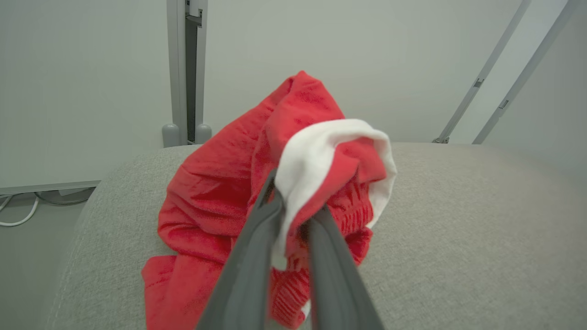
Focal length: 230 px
point (475, 243) to the seat near (458, 229) straight line (cm) ... 2
depth excess of point (361, 94) over the seat near (458, 229) (cm) ... 46
foreground pick, point (302, 132) vs point (475, 243) ... point (302, 132)
camera range to point (429, 145) (cm) ... 45
point (133, 49) z-depth (cm) ... 43
Euclidean point (361, 94)–point (418, 12) (cm) ... 26
